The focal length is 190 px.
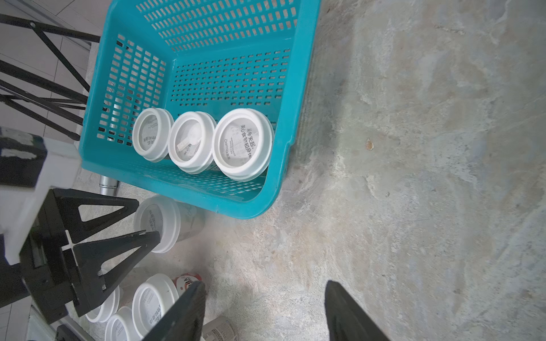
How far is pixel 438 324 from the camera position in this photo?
0.176m

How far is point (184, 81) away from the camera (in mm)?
369

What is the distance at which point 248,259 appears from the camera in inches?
10.66

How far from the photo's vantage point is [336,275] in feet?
0.715

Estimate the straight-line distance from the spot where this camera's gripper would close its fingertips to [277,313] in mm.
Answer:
186

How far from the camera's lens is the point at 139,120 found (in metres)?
0.280

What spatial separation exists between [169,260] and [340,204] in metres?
0.305

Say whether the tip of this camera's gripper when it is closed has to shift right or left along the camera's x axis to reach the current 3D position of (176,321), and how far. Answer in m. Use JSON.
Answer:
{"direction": "left", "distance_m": 0.031}

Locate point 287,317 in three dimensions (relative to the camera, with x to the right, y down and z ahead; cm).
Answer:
(2.8, 16.1, 23.8)

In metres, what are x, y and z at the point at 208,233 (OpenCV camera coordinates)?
(-0.091, 0.082, 0.309)

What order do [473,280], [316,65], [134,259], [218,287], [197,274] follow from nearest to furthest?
[473,280] → [134,259] → [316,65] → [218,287] → [197,274]

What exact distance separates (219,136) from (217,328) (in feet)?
0.754

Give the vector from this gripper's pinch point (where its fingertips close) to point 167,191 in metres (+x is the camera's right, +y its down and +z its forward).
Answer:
(-0.105, -0.038, 0.109)

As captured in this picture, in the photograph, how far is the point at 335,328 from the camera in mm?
83

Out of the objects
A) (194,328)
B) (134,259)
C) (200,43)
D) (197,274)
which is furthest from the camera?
(200,43)

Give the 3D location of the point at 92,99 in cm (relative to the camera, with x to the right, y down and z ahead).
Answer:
(-27.7, -11.9, 30.7)

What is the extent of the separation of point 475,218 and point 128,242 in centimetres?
35.5

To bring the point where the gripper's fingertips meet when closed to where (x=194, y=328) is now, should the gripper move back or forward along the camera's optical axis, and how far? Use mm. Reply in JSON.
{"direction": "back", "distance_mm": 19}

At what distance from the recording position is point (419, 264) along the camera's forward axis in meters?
0.187

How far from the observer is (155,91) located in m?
0.373

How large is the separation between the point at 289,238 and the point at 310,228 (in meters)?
0.031

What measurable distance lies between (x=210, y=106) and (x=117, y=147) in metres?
0.177

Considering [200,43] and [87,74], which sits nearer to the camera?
[200,43]

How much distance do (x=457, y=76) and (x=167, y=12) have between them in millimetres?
384

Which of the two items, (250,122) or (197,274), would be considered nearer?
(250,122)

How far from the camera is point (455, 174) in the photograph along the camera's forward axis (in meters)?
0.182

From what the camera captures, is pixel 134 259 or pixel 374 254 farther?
pixel 134 259
